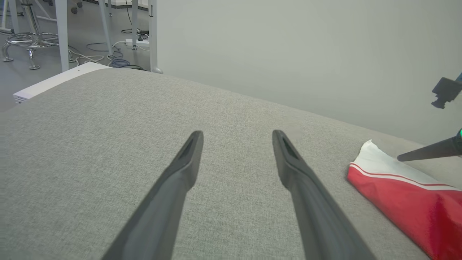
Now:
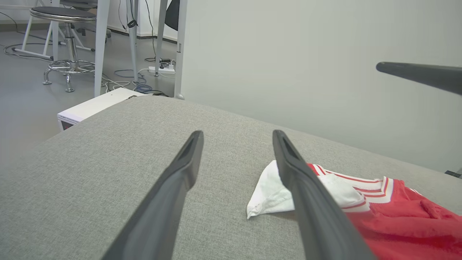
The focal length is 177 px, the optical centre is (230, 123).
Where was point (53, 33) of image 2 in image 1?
[10, 2]
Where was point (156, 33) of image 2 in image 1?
[130, 1]
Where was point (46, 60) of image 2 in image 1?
[6, 34]
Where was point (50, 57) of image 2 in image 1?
[11, 31]
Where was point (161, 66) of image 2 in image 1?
[140, 38]
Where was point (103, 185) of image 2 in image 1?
[34, 185]
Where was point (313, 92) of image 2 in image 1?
[306, 63]
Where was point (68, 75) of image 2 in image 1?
[31, 50]
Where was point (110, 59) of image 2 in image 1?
[81, 31]
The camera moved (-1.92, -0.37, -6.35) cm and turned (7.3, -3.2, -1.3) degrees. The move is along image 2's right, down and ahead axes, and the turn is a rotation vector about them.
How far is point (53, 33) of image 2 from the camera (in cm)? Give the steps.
Match in image 1: (10, 2)
Lens distortion: too large to triangulate
Depth ≈ 120.2 cm
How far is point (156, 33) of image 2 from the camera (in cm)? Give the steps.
Match in image 1: (130, 1)
Lens distortion: small
Without the rotation = (130, 1) rotated by (-7.3, 3.2, 1.3) degrees = (152, 33)
Disparity in x = 152 − 156 = -4 px, too small to triangulate
Depth ≈ 291.0 cm
